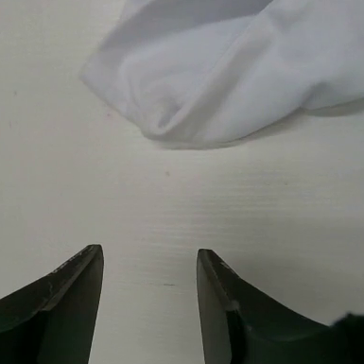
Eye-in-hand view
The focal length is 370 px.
Left/right offset of the clothing near [258, 62] with respect to the end effector? Answer: Right 64 mm
Would the gripper still be short of the clothing near [258, 62] after advancing 200 mm in the direction it points? Answer: No
